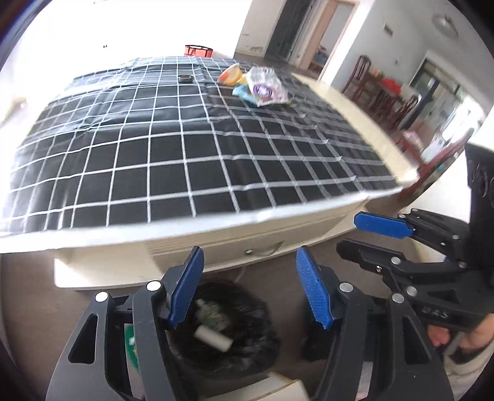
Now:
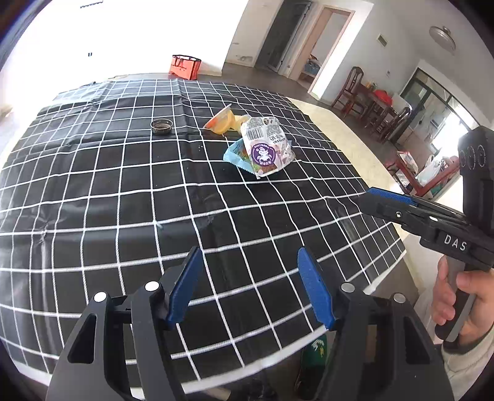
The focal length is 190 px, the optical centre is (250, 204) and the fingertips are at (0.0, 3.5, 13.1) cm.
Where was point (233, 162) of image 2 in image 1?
[239, 95]
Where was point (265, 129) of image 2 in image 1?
[264, 75]
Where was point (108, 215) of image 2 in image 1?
[145, 118]
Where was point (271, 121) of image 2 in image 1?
[269, 71]
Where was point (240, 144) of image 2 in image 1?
[245, 86]
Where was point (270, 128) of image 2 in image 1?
[267, 75]
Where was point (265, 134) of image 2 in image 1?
[263, 78]
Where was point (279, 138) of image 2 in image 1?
[275, 82]
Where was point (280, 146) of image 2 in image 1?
[276, 87]
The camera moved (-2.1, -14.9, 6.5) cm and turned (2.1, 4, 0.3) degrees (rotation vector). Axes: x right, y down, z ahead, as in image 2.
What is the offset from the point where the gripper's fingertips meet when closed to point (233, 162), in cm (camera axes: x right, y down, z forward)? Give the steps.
Match in image 1: (239, 95)
Lens distortion: too large to triangulate
Depth ~ 29.2 cm
Right of the camera = (x - centre x) * depth / focal length = (233 - 250) * 29.2 / 190 = -2.6 cm
Down from the camera = (y - centre y) * depth / focal length = (162 - 204) * 29.2 / 190 = -6.5 cm
From the fingertips = (right, down, depth) - fingertips = (-2.6, -6.5, 29.2) - (0.0, 3.5, 13.1) = (-2.6, -10.0, 16.1) cm
Would closing now pinch that exact spot? no
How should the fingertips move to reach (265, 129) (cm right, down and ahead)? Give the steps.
Match in image 1: (264, 75)
Lens distortion: too large to triangulate
Depth ~ 29.8 cm
Right of the camera ~ 2.6 cm
Down from the camera ~ -12.4 cm
From the fingertips = (right, down, depth) - fingertips = (2.6, -12.4, 29.8) - (0.0, 3.5, 13.1) = (2.6, -15.9, 16.7) cm
Would closing now pinch that exact spot? no
